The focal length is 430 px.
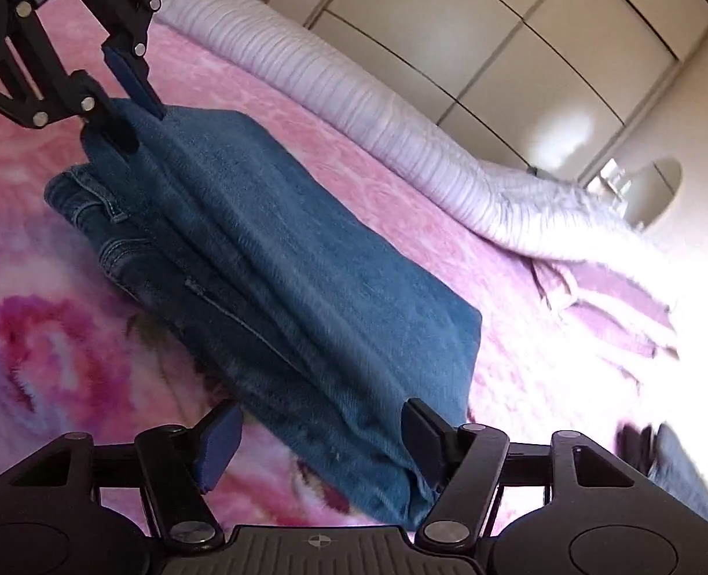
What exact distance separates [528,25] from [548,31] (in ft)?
0.360

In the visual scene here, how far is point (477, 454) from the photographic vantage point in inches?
3.30

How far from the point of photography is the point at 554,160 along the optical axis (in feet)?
6.810

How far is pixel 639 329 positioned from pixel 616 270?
146 mm

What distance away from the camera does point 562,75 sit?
1.857 m

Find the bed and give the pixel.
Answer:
[2, 251]

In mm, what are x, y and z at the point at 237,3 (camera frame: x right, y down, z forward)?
(-237, -613, 751)

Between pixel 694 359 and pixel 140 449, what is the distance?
1162 mm

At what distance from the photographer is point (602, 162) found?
6.665ft

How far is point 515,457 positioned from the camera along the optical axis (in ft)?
0.285

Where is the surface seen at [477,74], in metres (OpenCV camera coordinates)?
(0.642, -1.081, 1.939)

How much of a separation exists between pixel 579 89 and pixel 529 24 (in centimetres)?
42.6

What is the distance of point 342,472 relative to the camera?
183 mm

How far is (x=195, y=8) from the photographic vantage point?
2.320ft

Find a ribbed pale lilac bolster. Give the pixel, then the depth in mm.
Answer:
(378, 117), 795 mm

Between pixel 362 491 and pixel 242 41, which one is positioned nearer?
pixel 362 491

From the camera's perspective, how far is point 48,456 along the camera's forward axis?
0.067 meters

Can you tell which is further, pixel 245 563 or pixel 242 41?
pixel 242 41

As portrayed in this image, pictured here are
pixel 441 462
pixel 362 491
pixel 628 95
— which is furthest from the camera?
pixel 628 95
